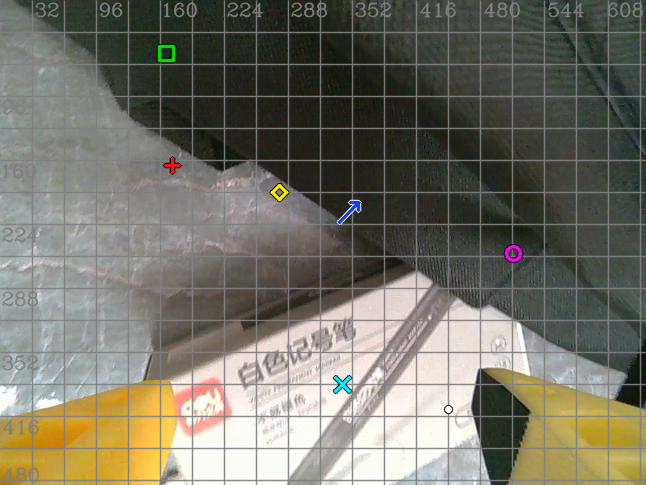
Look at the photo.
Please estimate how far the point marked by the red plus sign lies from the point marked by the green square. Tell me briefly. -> Roughly 5.2 centimetres in a straight line.
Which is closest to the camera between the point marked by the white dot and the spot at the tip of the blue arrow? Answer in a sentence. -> It's the spot at the tip of the blue arrow.
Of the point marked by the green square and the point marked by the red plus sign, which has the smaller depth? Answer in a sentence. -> The point marked by the green square is nearer.
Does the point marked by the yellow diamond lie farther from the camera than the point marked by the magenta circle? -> yes
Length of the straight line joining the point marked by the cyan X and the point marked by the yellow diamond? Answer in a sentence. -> It comes to 7.9 centimetres.
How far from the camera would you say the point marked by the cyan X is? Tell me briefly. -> Looks like 14.6 centimetres.
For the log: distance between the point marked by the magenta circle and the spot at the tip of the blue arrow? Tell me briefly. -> ~5.9 centimetres
